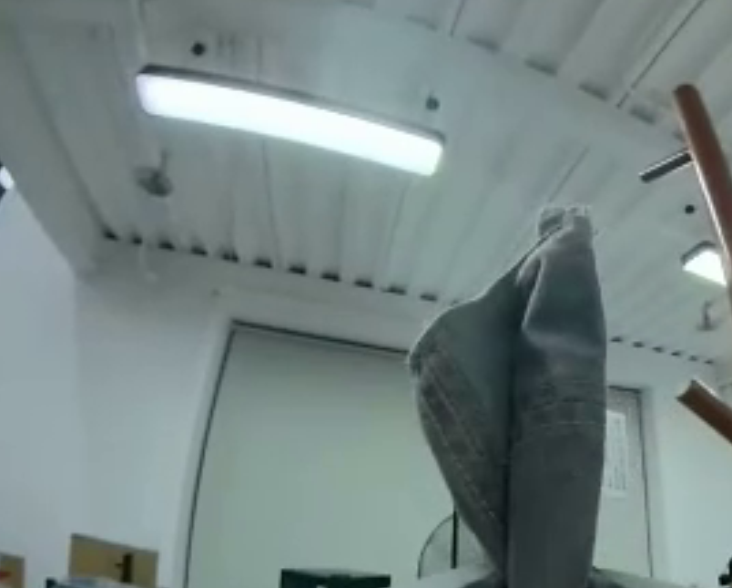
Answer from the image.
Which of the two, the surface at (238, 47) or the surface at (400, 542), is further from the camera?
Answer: the surface at (400, 542)
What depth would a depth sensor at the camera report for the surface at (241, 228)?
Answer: 11.6 ft
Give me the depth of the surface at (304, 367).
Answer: 12.9 ft
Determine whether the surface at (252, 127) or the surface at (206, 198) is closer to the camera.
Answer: the surface at (252, 127)
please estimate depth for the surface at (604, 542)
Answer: 10.7 ft
